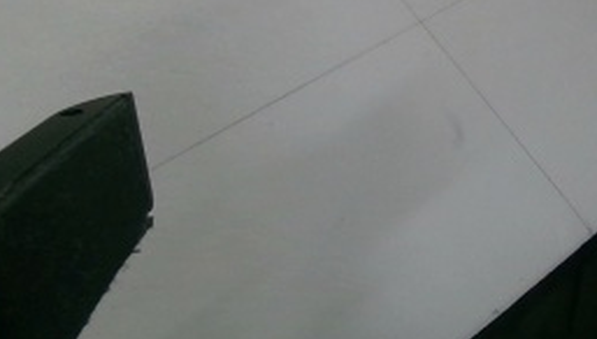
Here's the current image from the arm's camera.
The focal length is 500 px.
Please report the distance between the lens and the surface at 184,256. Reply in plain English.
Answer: The depth is 165 mm.
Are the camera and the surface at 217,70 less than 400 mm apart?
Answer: Yes
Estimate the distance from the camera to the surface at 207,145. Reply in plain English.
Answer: 178 mm or so.
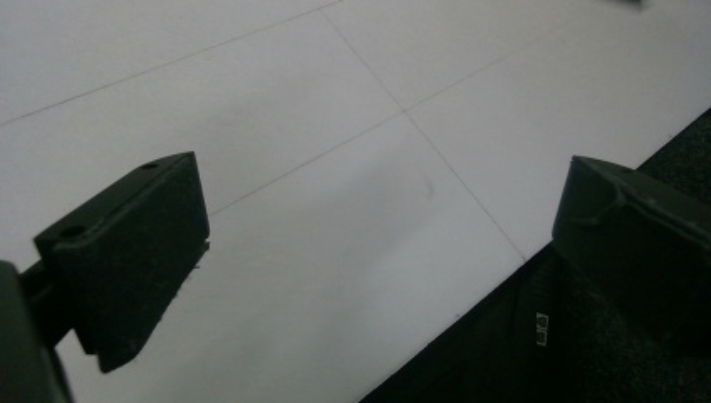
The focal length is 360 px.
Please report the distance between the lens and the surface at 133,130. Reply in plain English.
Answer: The depth is 181 mm.
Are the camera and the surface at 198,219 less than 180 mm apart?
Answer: Yes
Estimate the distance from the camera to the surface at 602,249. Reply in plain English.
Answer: 73 mm or so.
